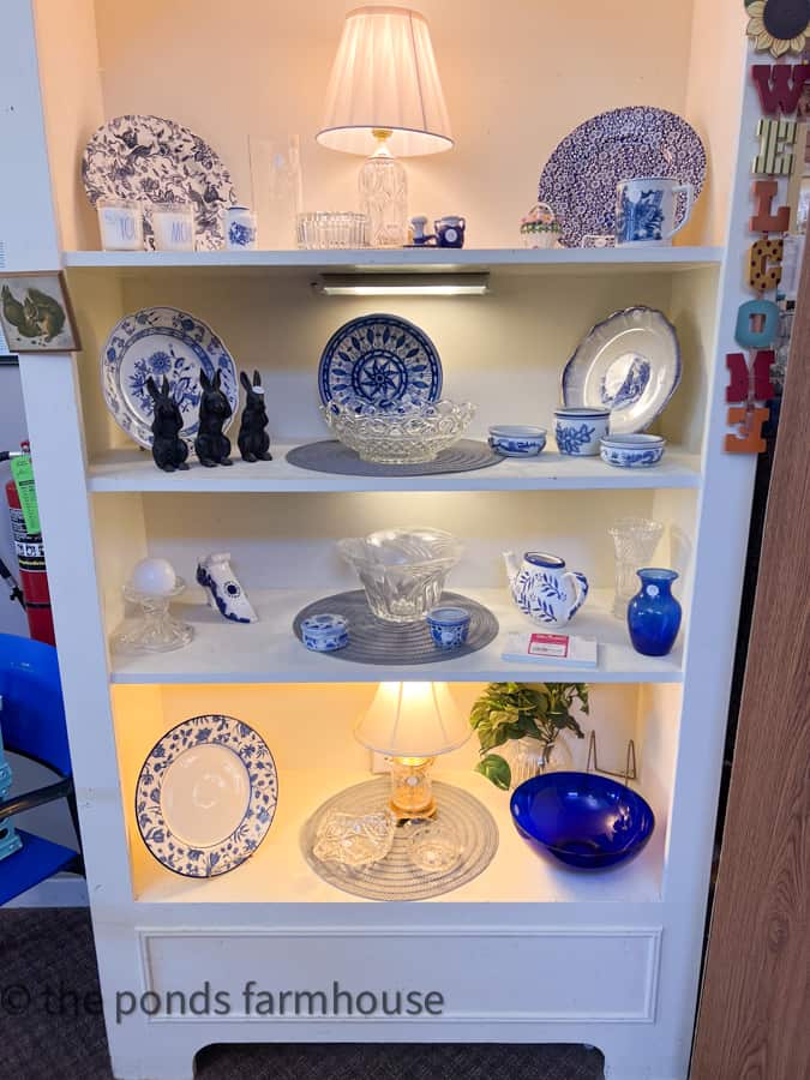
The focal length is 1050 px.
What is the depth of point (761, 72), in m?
1.52
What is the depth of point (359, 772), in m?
2.20
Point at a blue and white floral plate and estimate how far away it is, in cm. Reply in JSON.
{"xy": [207, 796], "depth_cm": 196.8}
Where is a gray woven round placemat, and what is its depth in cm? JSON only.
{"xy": [369, 468], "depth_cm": 171.7}
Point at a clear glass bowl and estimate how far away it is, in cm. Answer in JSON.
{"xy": [400, 430], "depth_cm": 172.2}
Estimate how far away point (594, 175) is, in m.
1.75
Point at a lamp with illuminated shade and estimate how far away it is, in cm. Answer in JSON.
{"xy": [385, 109], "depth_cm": 165.5}
